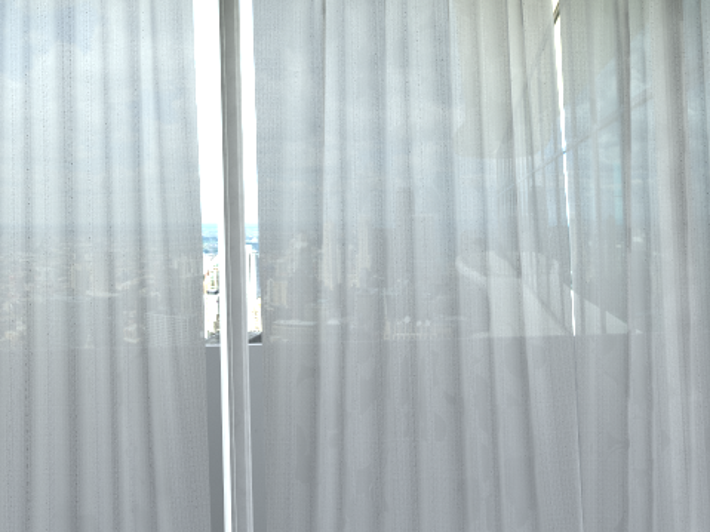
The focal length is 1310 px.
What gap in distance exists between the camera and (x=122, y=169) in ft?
14.2

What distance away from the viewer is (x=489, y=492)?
4562mm

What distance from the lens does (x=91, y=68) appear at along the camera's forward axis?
4.32m

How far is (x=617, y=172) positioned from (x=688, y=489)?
1.13 m

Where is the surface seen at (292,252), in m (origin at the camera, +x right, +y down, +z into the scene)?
(-0.21, -0.05, 4.44)

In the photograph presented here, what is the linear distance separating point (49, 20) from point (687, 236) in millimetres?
2348

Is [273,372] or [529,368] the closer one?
[273,372]

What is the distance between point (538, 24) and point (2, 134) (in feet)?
6.28

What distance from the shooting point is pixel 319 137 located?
14.4ft

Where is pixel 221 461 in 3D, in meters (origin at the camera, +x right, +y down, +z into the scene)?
(-0.46, 0.67, 4.46)

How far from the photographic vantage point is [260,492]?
456 centimetres

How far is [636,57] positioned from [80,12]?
1.98 metres

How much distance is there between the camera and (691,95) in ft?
16.0

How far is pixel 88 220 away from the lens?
4298 mm

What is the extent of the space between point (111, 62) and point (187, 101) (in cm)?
28

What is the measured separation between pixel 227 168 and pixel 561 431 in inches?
57.8

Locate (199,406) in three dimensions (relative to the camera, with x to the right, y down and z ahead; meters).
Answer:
(-0.52, 0.47, 4.34)

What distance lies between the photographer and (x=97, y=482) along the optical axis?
426 cm

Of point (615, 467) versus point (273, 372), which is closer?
point (273, 372)

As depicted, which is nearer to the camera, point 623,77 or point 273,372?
point 273,372

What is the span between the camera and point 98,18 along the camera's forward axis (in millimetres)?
4295
